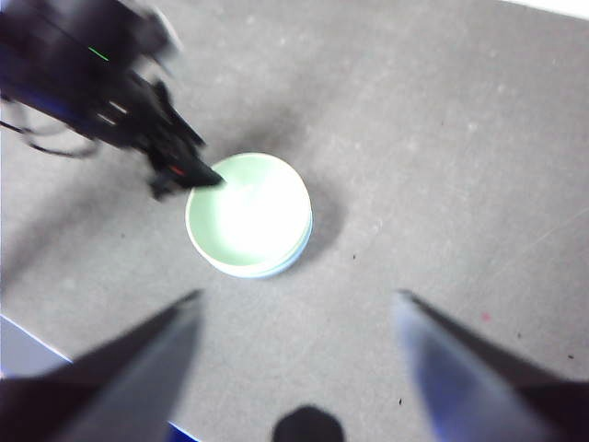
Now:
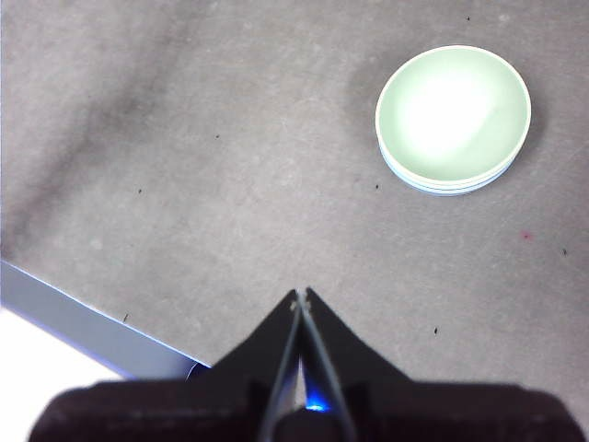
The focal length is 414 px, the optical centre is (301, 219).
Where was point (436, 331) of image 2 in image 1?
[401, 403]
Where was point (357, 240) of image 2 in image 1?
[332, 306]
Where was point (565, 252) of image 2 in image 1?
[521, 337]
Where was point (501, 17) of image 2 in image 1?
[471, 124]
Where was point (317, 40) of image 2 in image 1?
[311, 121]
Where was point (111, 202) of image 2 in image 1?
[92, 243]
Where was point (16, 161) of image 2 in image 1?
out of view
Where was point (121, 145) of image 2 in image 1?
[111, 189]
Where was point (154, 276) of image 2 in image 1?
[124, 322]
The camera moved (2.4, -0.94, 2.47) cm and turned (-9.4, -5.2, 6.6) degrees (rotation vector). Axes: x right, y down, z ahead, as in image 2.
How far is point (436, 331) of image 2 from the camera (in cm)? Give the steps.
In image 1: (401, 403)
Lens distortion: small
Corrected for the turn = (401, 403) rotated by (9.4, 5.2, -6.6) degrees = (451, 316)
Parallax in x = 451 − 436 = 15 px
Pixels from centre = 451 − 301 = 150 px
Depth = (focal length × move right − pixels from centre × move ahead) ÷ parallax = (414 × 2.4 − 150 × 2.47) ÷ 15 = (993.6 − 370.5) ÷ 15 = 623.1 ÷ 15 = 41.5 cm
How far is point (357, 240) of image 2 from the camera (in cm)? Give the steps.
In image 1: (332, 306)
Lens distortion: small
Corrected for the turn = (332, 306) rotated by (9.4, 5.2, -6.6) degrees = (375, 231)
Parallax in x = 375 − 357 = 18 px
Pixels from centre = 375 − 301 = 74 px
Depth = (focal length × move right − pixels from centre × move ahead) ÷ parallax = (414 × 2.4 − 74 × 2.47) ÷ 18 = (993.6 − 182.78) ÷ 18 = 810.82 ÷ 18 = 45.0 cm
